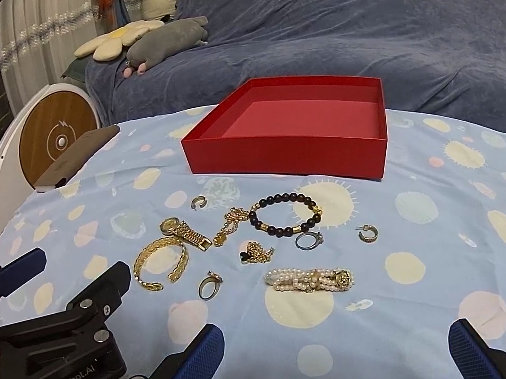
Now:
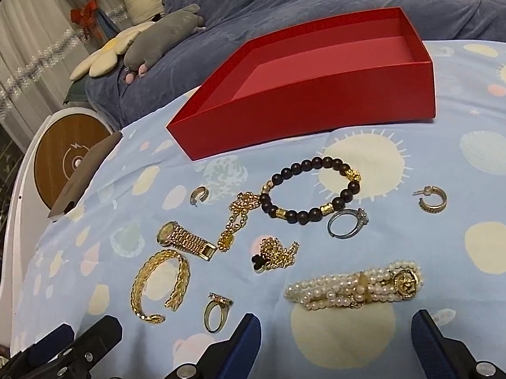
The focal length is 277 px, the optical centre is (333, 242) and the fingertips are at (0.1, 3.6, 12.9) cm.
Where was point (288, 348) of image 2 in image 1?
[261, 313]
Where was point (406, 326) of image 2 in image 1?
[340, 307]
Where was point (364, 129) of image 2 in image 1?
[330, 179]
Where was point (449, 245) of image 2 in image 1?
[374, 263]
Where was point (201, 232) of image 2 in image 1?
[199, 230]
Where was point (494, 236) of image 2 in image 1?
[406, 261]
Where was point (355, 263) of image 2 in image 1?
[311, 265]
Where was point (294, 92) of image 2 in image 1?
[286, 143]
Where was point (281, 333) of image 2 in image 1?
[257, 303]
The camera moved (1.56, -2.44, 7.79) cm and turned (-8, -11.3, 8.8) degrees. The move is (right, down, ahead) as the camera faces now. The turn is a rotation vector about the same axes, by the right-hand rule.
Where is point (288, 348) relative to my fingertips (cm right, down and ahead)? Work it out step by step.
In image 1: (261, 313)
Lens distortion: small
Corrected for the turn = (261, 313) rotated by (8, 11.3, -8.8) degrees = (326, 277)
Parallax in y = 277 − 348 = -71 px
Pixels from centre = 277 − 242 = 35 px
Depth = (focal length × move down − pixels from centre × move ahead) / parallax = (277 × (-2.44) − 35 × 7.79) / (-71) = (-675.88 − 272.65) / (-71) = -948.53 / (-71) = 13.4 cm
Right of the camera ≈ -2.3 cm
Down from the camera ≈ 5.5 cm
From the fingertips = (right, down, depth) − fingertips = (-2.3, 5.5, 13.4) − (0.1, 3.6, 12.9) = (-2.4, 1.9, 0.5) cm
Between the fingers? no
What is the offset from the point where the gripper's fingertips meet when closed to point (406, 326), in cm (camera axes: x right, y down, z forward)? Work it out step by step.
In image 1: (340, 307)
Lens distortion: small
Corrected for the turn = (340, 307) rotated by (8, 11.3, -8.8) degrees = (402, 262)
Parallax in y = 262 − 326 = -64 px
Pixels from centre = 262 − 242 = 20 px
Depth = (focal length × move down − pixels from centre × move ahead) / parallax = (277 × (-2.44) − 20 × 7.79) / (-64) = (-675.88 − 155.8) / (-64) = -831.68 / (-64) = 13.0 cm
Right of the camera ≈ 3.6 cm
Down from the camera ≈ 4.2 cm
From the fingertips = (right, down, depth) − fingertips = (3.6, 4.2, 13.0) − (0.1, 3.6, 12.9) = (3.5, 0.6, 0.1) cm
Between the fingers? maybe
